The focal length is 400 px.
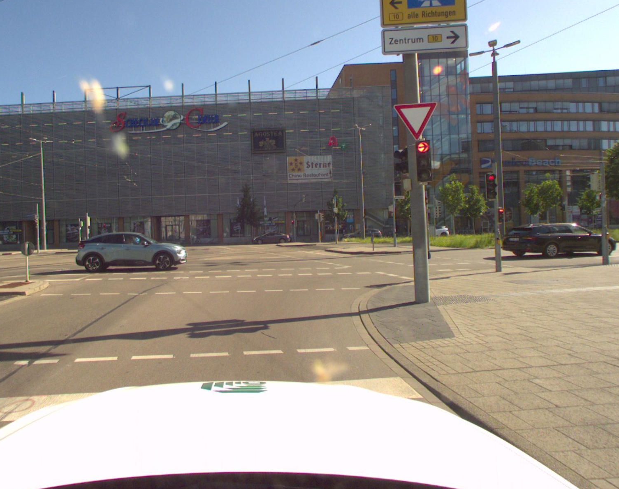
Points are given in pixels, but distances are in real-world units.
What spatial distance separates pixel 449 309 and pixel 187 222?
2270 inches

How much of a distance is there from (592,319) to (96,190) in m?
64.3

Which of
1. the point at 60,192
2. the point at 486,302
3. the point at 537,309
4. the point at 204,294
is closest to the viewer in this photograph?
the point at 537,309

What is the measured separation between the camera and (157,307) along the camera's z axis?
7.64 metres

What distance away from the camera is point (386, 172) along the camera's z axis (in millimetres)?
64957

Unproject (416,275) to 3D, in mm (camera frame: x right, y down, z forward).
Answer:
(3165, 963, 13640)

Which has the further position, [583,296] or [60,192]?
[60,192]

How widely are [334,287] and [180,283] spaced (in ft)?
14.2

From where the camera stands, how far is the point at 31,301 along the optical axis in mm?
7735

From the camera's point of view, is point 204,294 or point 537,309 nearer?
point 537,309

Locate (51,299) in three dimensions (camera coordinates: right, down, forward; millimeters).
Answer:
(-5925, 1265, 8190)

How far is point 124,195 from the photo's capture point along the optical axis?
192ft

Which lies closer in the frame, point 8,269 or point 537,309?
point 537,309

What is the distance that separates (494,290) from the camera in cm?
981

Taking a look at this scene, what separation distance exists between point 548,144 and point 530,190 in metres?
16.6

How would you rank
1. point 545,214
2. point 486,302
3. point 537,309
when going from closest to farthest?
1. point 537,309
2. point 486,302
3. point 545,214

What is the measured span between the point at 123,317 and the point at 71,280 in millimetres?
6202

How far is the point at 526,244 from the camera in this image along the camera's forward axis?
1931 cm

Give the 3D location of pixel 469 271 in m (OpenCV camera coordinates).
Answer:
(5.00, 0.85, 14.50)

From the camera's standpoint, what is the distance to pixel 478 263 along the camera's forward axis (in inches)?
684

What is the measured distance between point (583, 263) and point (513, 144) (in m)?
64.5

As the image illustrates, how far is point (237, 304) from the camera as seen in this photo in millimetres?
8156

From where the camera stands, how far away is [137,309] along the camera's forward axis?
7471 mm
